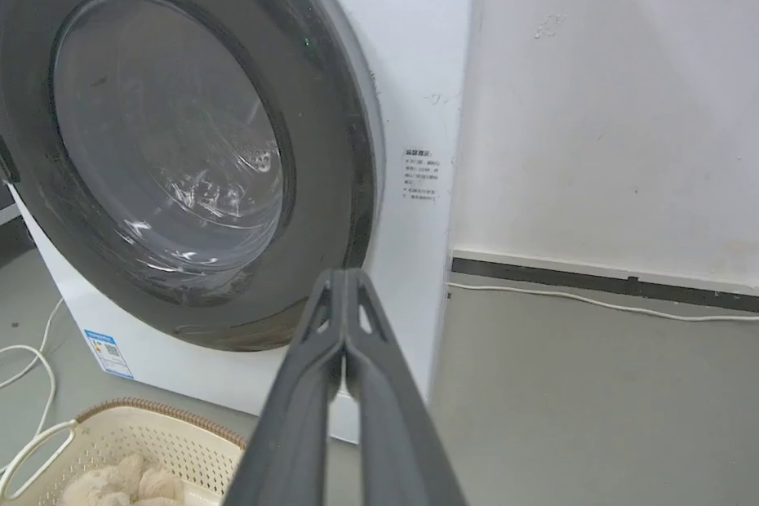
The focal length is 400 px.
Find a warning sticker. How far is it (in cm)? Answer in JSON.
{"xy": [419, 162], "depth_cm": 34.4}
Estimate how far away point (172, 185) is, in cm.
51.3
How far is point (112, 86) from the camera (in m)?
0.448
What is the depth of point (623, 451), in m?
0.608
